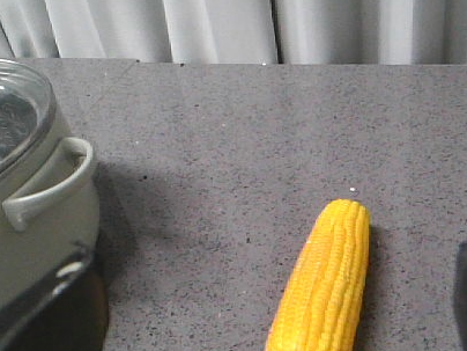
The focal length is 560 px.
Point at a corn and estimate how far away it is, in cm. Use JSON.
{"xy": [314, 326], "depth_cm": 33.8}
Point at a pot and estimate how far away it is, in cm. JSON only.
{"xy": [1, 198], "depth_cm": 34.6}
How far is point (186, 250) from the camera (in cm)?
47.1
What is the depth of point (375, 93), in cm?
65.4
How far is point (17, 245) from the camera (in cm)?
36.3
